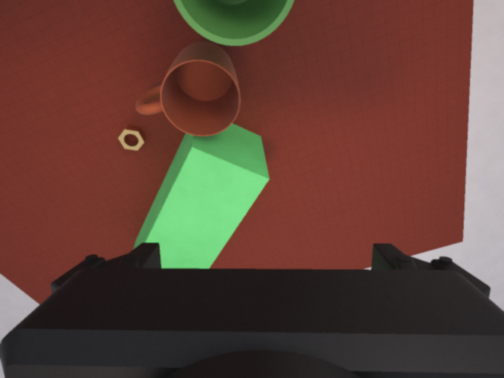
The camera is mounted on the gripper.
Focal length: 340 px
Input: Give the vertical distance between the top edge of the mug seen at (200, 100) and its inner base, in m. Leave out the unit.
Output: 0.076
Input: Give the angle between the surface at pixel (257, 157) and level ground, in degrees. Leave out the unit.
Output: 90
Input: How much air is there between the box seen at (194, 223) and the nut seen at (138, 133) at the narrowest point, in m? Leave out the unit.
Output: 0.040
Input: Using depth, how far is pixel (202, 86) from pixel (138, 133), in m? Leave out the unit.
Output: 0.094
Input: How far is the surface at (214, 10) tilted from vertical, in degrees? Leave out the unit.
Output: 7
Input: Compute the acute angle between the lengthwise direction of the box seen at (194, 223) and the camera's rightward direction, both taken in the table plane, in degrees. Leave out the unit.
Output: 62
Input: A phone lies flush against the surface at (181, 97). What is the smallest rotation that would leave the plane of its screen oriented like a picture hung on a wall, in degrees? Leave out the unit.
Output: 5
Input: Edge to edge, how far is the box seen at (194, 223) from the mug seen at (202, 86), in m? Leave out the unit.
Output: 0.007
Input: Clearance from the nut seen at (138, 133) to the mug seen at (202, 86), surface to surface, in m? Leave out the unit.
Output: 0.050
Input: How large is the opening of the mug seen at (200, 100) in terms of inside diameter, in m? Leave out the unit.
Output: 0.069
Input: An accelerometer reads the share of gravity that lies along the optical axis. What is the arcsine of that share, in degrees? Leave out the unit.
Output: 53
